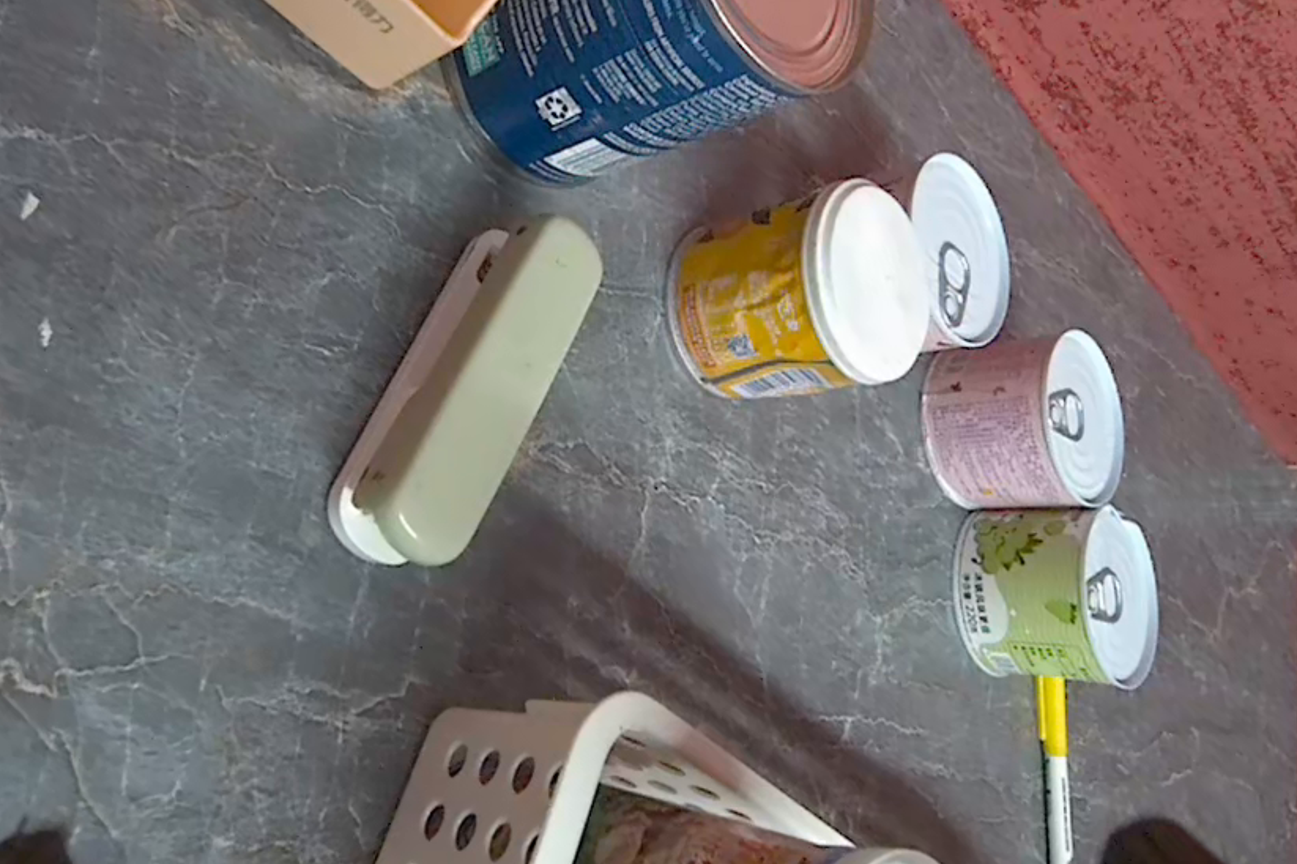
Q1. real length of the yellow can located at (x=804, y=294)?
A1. Around 3.7 inches

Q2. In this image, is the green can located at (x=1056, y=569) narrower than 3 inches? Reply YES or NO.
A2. NO

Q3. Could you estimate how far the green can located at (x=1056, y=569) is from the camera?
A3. Around 18.6 inches

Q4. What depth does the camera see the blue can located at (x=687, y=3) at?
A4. Around 10.8 inches

